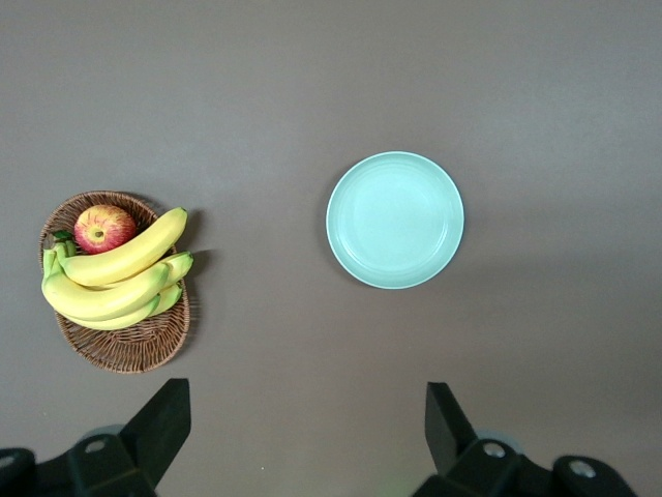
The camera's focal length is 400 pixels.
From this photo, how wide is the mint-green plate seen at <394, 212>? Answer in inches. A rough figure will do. 8 in.
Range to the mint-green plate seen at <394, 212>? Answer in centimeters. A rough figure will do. 60 cm.
